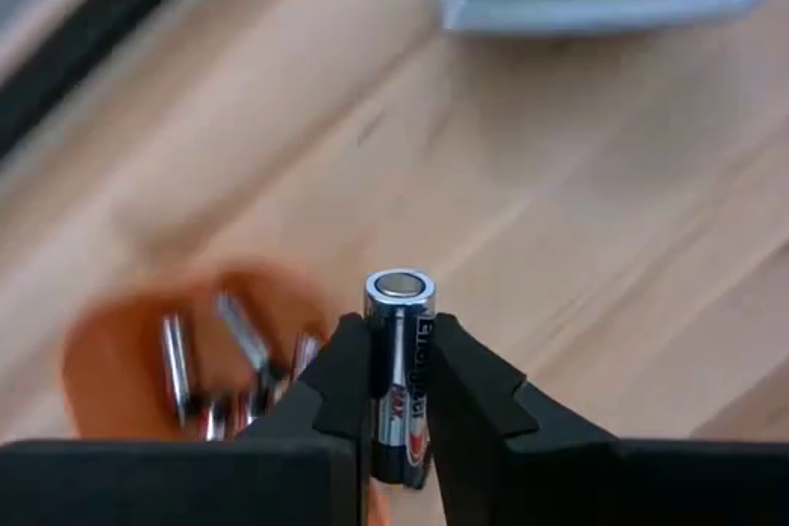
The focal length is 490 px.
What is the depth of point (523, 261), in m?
0.235
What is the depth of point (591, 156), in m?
0.229
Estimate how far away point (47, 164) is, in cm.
24.3
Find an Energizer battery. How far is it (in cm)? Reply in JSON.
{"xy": [400, 290], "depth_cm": 9.7}
